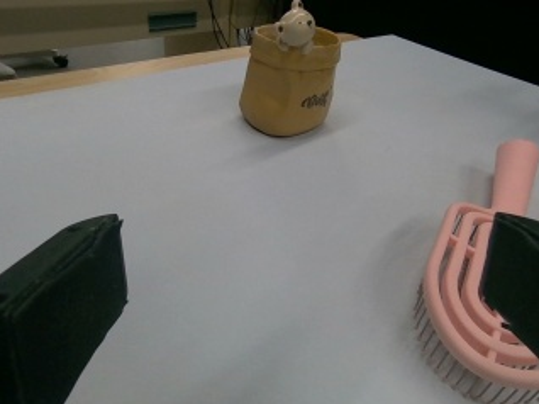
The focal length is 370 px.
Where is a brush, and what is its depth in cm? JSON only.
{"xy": [477, 355], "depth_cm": 15.0}
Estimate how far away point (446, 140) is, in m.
0.358
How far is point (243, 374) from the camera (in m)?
0.157
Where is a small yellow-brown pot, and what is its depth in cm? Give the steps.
Location: (285, 97)
Opposite edges: (247, 72), (333, 88)
Span in pixels = sqrt((333 - 247)^2 + (88 - 72)^2) = 87 px
Real span ≈ 7.7 cm
Depth = focal length * real span / span in pixels = 370 * 7.7 / 87 = 32.7 cm
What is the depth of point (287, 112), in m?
0.306
